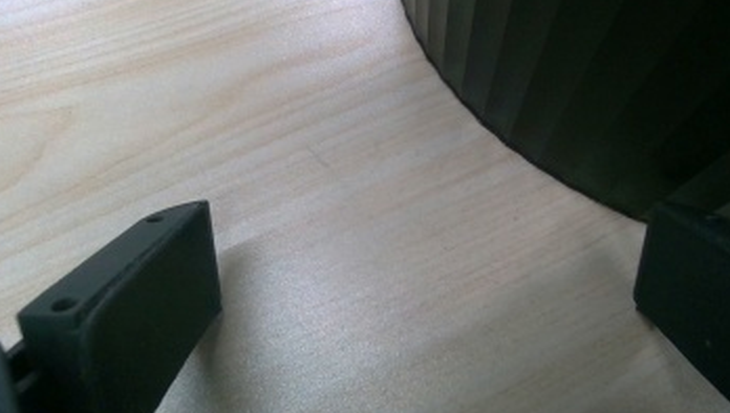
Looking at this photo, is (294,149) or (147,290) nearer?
(147,290)

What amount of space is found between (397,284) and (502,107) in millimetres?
48

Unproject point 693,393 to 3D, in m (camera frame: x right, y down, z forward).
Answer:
(0.065, 0.037, 0.088)

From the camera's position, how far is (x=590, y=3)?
0.234 ft

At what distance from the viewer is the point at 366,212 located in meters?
0.107

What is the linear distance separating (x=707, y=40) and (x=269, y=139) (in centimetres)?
9.2

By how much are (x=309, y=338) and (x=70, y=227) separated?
6.2 cm

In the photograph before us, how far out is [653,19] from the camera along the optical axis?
66 mm

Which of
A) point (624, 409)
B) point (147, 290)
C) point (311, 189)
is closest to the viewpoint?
point (147, 290)

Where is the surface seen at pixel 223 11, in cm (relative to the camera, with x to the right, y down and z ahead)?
(-4.3, -5.9, 13.6)

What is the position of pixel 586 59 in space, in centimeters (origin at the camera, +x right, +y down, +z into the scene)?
(4.0, -2.7, 7.9)

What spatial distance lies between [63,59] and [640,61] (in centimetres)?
14.4

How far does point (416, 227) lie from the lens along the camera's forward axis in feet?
0.345

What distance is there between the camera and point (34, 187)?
11.2 cm

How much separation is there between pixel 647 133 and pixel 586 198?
2.7cm

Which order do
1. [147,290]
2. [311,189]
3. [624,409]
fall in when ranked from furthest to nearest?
[311,189]
[624,409]
[147,290]

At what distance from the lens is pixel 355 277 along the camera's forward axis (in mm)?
100

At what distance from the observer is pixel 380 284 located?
0.100 m

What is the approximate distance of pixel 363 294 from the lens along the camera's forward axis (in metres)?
0.099

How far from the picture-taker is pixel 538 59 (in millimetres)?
87

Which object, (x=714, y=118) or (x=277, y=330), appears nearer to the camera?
(x=714, y=118)

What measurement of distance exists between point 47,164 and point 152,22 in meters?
0.052

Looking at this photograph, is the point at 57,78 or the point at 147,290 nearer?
the point at 147,290
